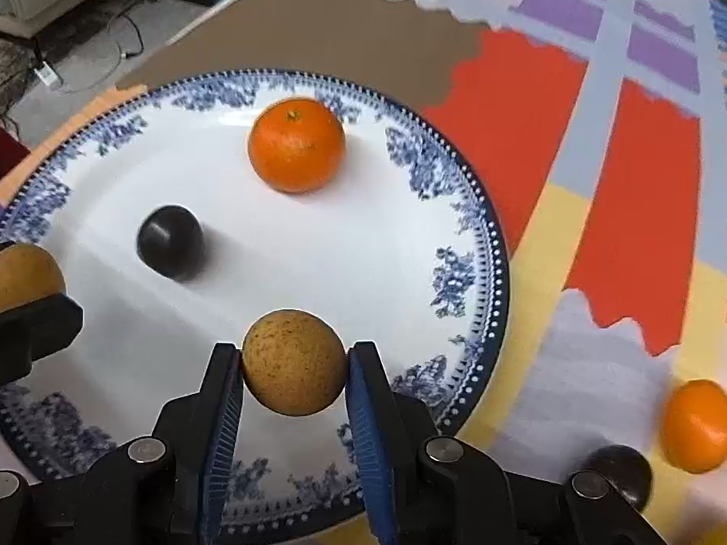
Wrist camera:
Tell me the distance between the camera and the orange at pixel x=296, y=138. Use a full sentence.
The orange at pixel x=296, y=138 sits 7.6 inches from the camera.
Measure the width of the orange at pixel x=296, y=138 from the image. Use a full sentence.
To grasp the orange at pixel x=296, y=138, the gripper must open about 1.6 inches.
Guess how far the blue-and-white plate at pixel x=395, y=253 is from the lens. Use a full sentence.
Seen from the camera, the blue-and-white plate at pixel x=395, y=253 lies at a depth of 7.5 inches.
